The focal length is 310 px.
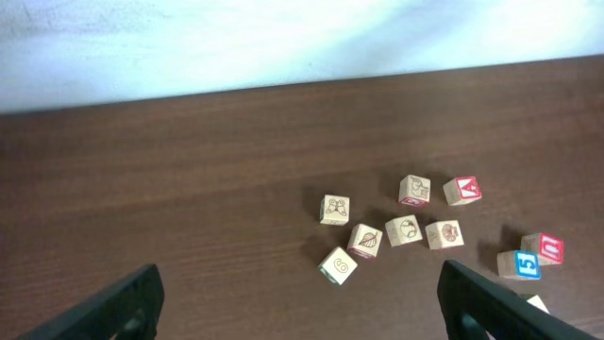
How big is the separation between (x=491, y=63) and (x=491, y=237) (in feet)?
1.001

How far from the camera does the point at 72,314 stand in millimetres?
64

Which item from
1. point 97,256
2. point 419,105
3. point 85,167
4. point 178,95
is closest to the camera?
point 97,256

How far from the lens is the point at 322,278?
36.7cm

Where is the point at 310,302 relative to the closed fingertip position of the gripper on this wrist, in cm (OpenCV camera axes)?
(1.0, 11.9, 26.0)

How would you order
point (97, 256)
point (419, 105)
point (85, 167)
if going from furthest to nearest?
1. point (419, 105)
2. point (85, 167)
3. point (97, 256)

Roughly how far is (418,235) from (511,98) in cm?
31.8

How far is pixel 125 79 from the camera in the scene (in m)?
0.393

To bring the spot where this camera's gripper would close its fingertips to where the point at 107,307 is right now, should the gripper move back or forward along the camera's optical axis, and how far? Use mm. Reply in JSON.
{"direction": "back", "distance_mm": 27}

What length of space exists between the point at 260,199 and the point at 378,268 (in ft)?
0.561

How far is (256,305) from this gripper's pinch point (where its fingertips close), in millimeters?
285

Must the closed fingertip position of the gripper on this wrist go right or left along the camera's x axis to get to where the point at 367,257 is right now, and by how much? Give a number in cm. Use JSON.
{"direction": "right", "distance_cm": 7.8}

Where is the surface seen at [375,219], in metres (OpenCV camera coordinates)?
(0.094, 0.063, 0.401)

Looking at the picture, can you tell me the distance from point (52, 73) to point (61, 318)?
0.417 m

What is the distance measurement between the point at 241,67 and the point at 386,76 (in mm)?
233

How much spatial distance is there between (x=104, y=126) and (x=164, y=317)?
0.261m

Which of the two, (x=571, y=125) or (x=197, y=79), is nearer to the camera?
(x=197, y=79)

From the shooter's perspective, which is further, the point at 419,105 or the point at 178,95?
the point at 419,105

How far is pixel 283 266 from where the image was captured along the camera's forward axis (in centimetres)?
36.7

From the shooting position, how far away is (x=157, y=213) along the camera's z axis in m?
0.374

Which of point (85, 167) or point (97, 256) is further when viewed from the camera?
point (85, 167)

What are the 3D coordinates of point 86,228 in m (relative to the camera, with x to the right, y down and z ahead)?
(-0.256, 0.067, 0.359)

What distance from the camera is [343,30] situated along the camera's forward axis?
390 millimetres

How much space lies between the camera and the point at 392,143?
17.62 inches

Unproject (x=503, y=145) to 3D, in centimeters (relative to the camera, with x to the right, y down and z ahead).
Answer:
(30.9, -3.9, 46.8)

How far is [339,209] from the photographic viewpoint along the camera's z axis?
0.369m

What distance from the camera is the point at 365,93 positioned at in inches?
18.75
